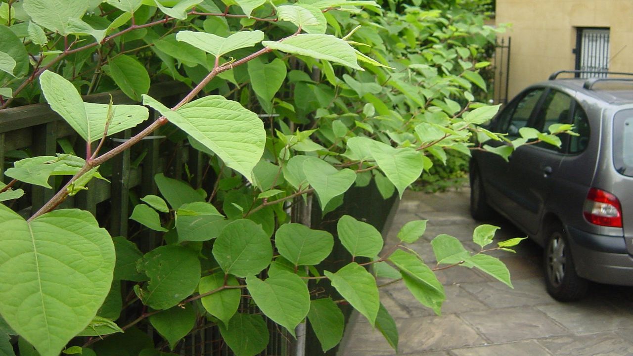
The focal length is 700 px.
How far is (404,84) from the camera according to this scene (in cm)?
259

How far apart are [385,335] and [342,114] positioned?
0.92m

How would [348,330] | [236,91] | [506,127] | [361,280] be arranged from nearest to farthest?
[361,280], [236,91], [348,330], [506,127]

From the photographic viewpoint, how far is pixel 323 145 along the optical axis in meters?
2.65

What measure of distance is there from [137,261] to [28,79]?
419 millimetres

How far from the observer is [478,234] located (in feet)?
6.02

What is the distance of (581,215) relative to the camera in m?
5.27

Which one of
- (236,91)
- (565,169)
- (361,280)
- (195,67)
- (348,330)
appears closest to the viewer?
(361,280)

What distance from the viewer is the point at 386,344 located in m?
4.96

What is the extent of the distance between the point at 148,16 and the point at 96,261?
2.96ft

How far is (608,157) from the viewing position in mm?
5188

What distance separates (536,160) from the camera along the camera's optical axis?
6199mm

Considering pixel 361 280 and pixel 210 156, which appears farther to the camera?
pixel 210 156

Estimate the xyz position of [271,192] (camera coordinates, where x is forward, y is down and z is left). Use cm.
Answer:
(160, 3, 10)

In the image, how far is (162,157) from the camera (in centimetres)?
192

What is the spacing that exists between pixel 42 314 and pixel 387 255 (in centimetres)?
122

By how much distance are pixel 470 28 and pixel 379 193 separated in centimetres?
241

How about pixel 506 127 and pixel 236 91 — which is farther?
pixel 506 127

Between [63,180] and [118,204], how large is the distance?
0.44ft

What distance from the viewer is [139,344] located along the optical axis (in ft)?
4.87

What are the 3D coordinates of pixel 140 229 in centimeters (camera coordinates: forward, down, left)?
(178, 13, 45)

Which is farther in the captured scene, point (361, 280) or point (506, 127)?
point (506, 127)

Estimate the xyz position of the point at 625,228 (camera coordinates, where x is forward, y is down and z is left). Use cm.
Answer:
(505, 37, -224)
